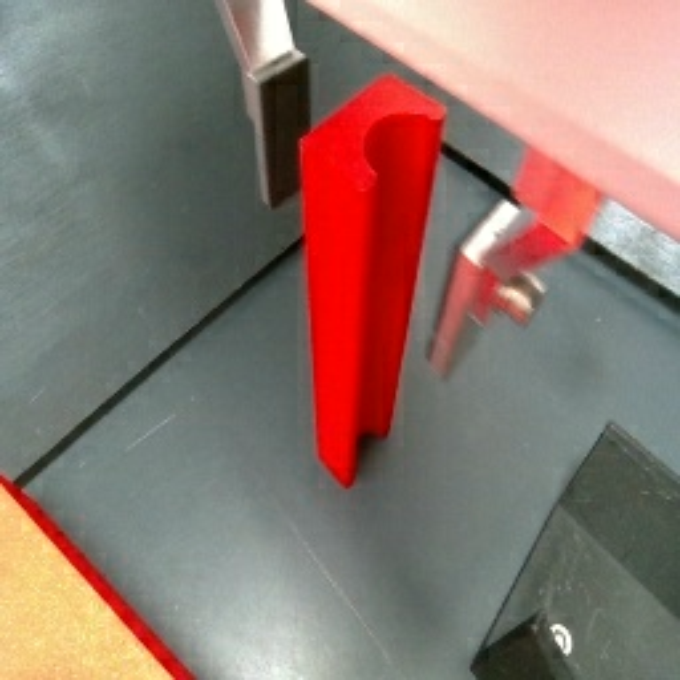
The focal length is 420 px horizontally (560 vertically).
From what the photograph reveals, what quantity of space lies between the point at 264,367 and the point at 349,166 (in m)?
0.17

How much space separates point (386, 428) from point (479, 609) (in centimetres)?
8.0

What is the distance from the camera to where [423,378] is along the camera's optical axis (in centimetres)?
25.4

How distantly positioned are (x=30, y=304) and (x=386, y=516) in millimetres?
208

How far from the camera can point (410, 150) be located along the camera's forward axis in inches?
4.98

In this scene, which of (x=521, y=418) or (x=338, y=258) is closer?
(x=338, y=258)

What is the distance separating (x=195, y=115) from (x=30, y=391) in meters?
0.15

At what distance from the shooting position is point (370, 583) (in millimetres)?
202

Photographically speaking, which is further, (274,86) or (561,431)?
(561,431)

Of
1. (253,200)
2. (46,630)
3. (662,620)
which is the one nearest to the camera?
(46,630)

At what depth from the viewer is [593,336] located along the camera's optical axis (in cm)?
26.6

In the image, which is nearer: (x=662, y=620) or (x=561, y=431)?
(x=662, y=620)

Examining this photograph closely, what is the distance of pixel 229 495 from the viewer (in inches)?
8.81

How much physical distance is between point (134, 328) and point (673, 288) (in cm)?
34.1

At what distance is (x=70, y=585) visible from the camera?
15.7 cm

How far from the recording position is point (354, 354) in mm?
150

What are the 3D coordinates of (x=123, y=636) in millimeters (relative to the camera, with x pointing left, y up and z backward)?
(75, -79, -149)

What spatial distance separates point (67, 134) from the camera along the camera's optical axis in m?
0.23

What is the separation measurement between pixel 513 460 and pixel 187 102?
0.25 m

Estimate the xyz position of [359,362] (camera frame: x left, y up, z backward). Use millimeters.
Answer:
(-10, -5, -154)

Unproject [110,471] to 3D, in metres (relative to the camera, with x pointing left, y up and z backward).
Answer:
(0.124, -0.054, -0.231)

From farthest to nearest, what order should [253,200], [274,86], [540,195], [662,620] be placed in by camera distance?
[253,200] → [662,620] → [274,86] → [540,195]

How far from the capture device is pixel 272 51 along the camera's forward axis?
123mm
